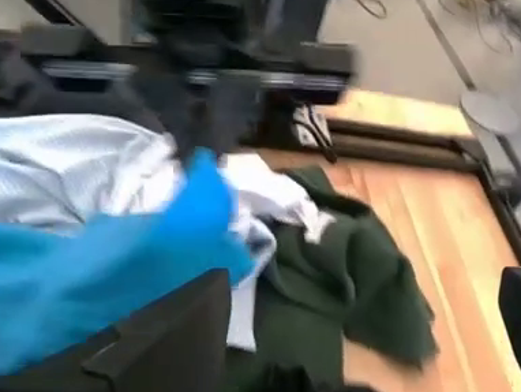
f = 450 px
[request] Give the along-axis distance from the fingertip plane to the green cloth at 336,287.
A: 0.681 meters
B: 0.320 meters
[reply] B
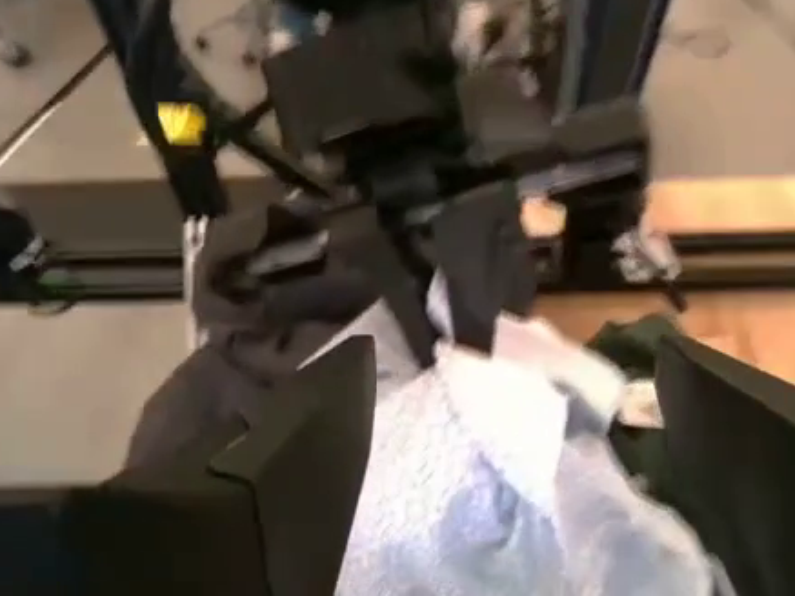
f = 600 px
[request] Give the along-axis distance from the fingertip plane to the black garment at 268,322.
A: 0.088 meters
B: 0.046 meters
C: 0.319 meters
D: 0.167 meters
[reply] C
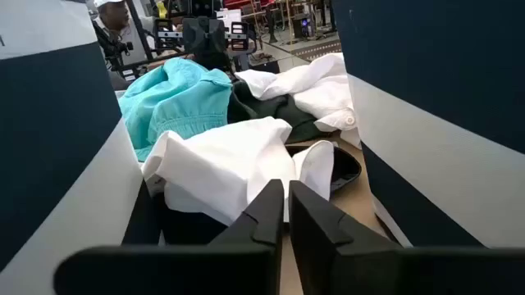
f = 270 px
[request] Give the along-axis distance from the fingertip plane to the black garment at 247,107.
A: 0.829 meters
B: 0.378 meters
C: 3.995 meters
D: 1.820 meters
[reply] B
